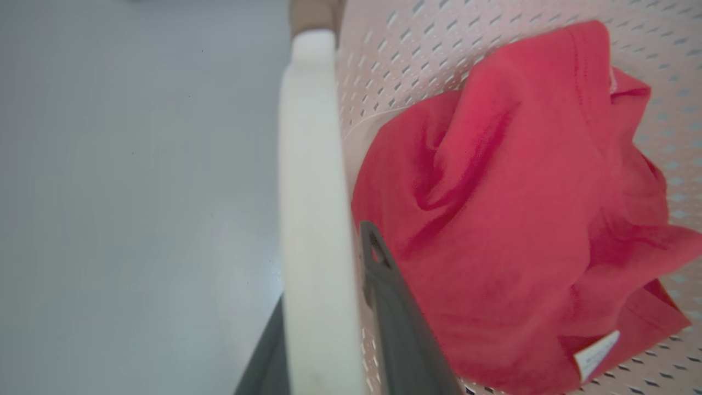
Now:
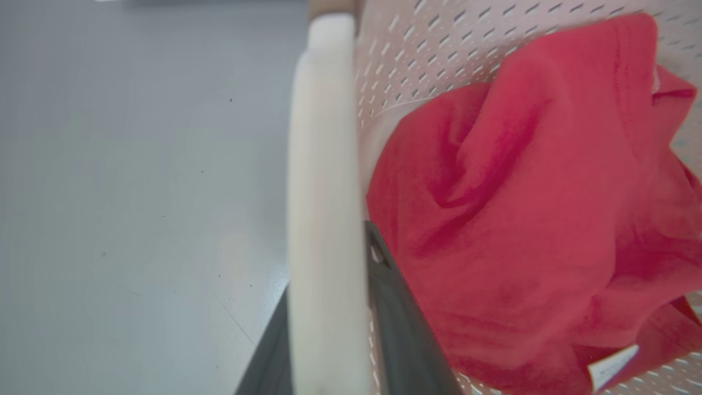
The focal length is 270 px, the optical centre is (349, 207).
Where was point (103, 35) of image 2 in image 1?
[102, 40]
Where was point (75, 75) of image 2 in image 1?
[87, 67]
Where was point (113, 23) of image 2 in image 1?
[107, 32]
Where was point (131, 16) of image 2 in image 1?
[119, 26]
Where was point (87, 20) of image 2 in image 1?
[89, 31]
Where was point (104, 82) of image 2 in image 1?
[107, 68]
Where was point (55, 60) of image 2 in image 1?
[71, 59]
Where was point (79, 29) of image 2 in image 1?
[85, 38]
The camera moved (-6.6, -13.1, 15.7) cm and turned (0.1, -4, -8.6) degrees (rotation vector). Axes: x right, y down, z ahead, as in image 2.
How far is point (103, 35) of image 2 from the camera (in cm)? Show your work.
In image 1: (102, 40)
Lens distortion: too large to triangulate
Depth ≈ 23.0 cm
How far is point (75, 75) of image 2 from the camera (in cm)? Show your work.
In image 1: (87, 67)
Lens distortion: too large to triangulate
Depth ≈ 23.0 cm
